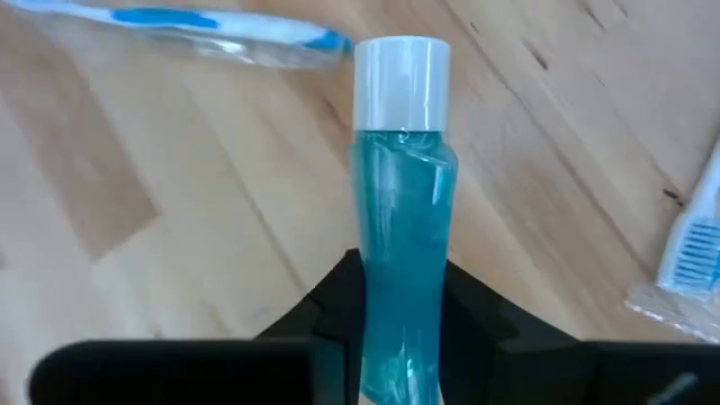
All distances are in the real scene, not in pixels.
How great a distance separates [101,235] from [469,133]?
18.5 cm

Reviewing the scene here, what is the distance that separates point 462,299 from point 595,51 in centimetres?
13.2

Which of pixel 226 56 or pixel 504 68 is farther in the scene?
pixel 226 56

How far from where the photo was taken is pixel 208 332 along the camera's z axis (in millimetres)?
170

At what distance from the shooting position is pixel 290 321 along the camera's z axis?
0.214 feet

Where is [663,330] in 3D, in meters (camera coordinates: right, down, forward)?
(0.115, 0.048, 0.138)

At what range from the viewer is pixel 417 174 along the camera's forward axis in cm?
7.7

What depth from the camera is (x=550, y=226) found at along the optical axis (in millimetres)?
147

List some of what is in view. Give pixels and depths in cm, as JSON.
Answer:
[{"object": "white cap", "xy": [402, 86], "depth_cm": 7.4}]

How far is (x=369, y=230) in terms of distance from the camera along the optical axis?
0.273 ft

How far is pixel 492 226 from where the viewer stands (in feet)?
0.494

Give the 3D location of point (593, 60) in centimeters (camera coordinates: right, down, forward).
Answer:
(9.4, -5.9, 14.6)

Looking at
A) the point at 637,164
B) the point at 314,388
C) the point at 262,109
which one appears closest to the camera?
the point at 314,388

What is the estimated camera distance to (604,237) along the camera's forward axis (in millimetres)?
143

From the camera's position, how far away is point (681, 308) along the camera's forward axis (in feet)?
0.451

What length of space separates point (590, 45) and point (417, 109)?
0.117m

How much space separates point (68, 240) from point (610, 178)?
25.5 centimetres

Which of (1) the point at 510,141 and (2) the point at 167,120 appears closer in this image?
(1) the point at 510,141
